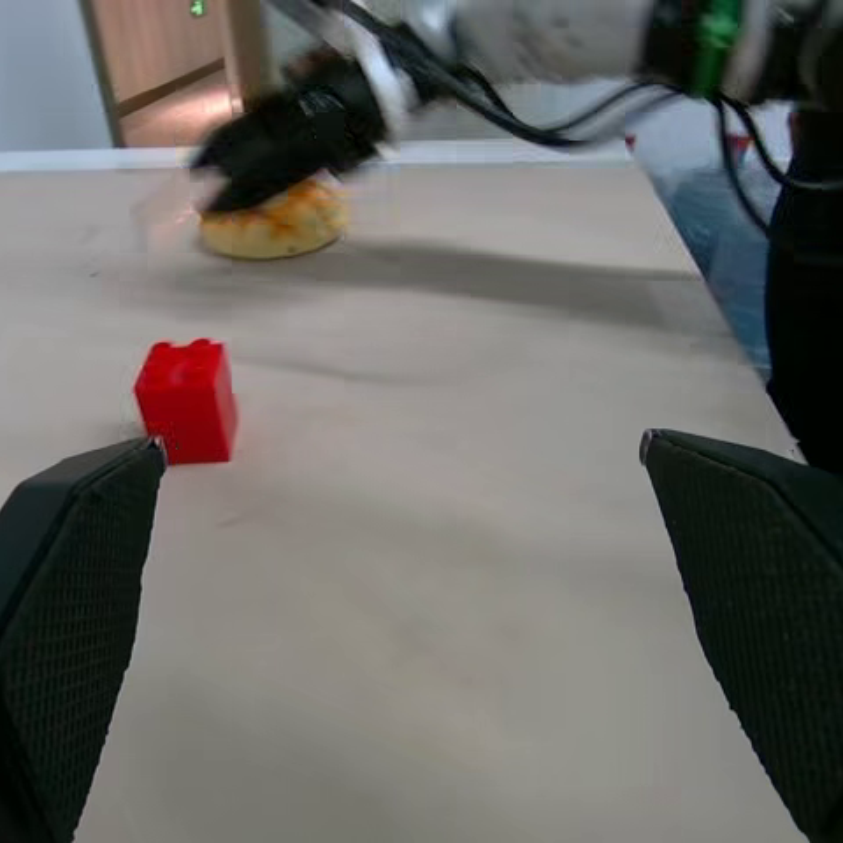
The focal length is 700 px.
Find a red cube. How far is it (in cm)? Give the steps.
Pixel: (187, 399)
Edge pixels: (181, 346), (191, 462)
Span in the image = sqrt((191 - 181)**2 + (462 - 346)**2) = 116 px
Physical span ~ 4.6 cm
Distance = focal length * physical span / span in the image = 700 * 4.6 / 116 = 27.8 cm
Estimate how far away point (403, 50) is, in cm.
33.9
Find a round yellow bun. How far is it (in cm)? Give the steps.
Pixel: (299, 220)
Edge pixels: (209, 249), (342, 205)
Span in the image = sqrt((342 - 209)**2 + (249 - 205)**2) = 140 px
Physical span ~ 9.2 cm
Distance = focal length * physical span / span in the image = 700 * 9.2 / 140 = 46.0 cm
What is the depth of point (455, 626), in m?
0.210
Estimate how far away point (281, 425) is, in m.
0.301
